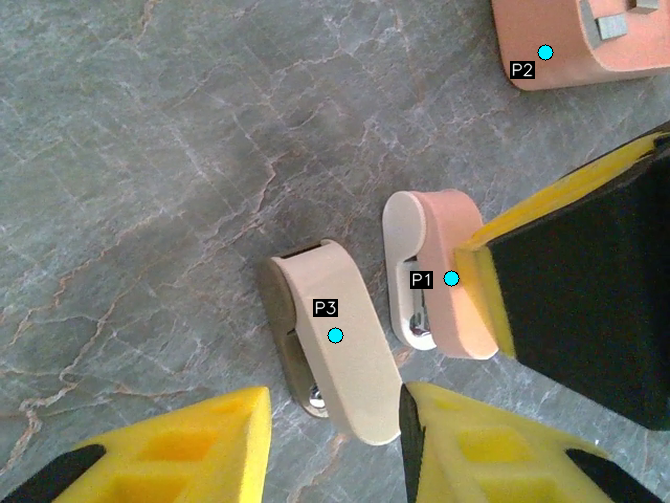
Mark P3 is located 31 mm from the end effector's fingertips.
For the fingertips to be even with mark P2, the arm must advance 135 mm.
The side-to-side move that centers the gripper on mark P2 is 92 mm to the right.
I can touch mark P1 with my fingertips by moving 40 mm to the right, 2 mm up and 56 mm forward.
